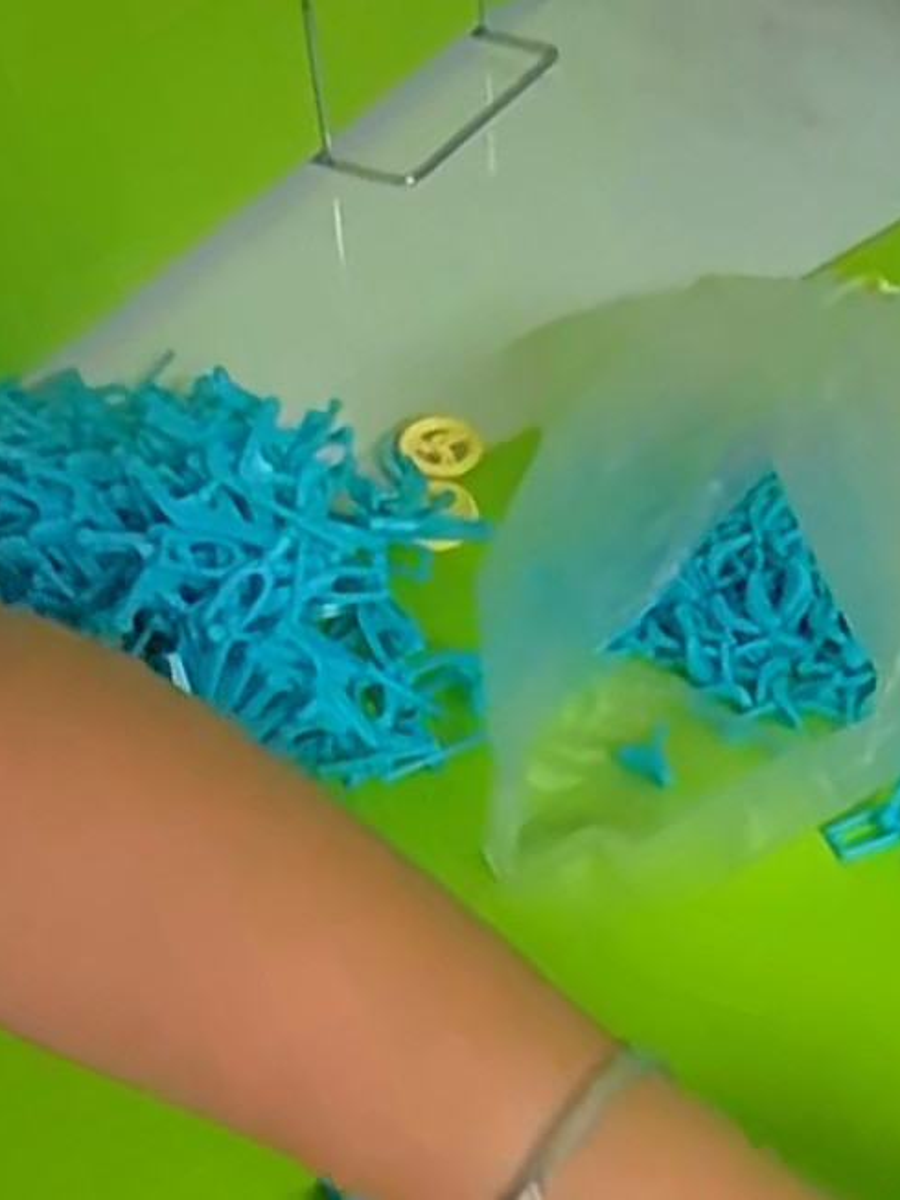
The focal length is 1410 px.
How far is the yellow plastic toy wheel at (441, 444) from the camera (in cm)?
51.4
